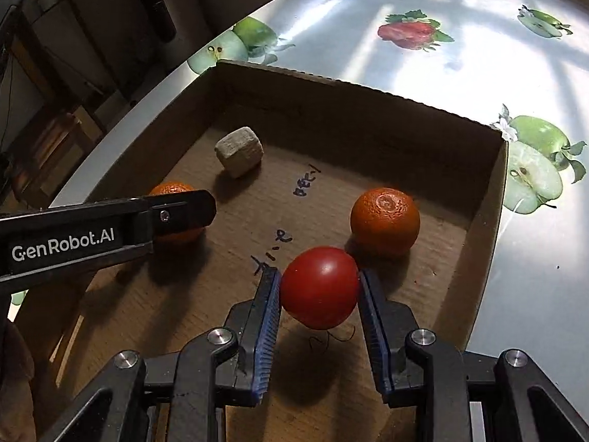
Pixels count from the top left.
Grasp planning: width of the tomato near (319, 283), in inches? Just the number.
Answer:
1.1
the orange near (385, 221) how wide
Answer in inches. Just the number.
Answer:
1.3
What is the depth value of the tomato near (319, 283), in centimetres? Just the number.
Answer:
10.7
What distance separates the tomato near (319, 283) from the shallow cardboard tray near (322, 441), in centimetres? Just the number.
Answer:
7.7
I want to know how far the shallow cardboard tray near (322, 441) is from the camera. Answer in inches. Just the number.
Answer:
4.2
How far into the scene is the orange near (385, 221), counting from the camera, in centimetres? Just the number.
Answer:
13.6
